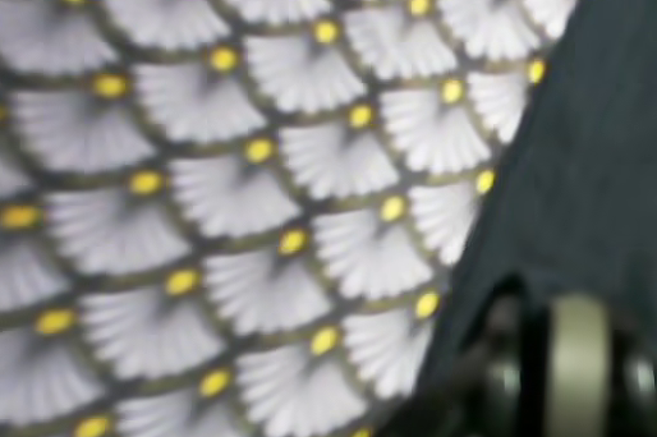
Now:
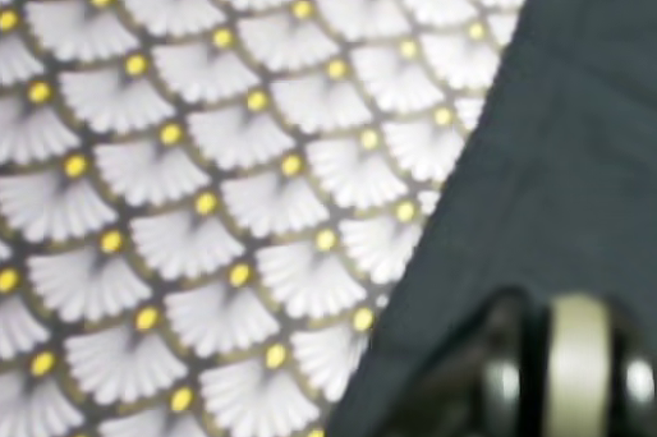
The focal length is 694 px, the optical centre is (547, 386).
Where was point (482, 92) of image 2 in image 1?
out of view
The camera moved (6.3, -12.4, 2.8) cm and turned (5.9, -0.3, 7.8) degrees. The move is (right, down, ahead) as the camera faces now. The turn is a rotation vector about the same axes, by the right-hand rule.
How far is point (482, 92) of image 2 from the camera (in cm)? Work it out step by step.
Match in image 1: out of view, so can't triangulate
Estimated depth ≈ 24.6 cm
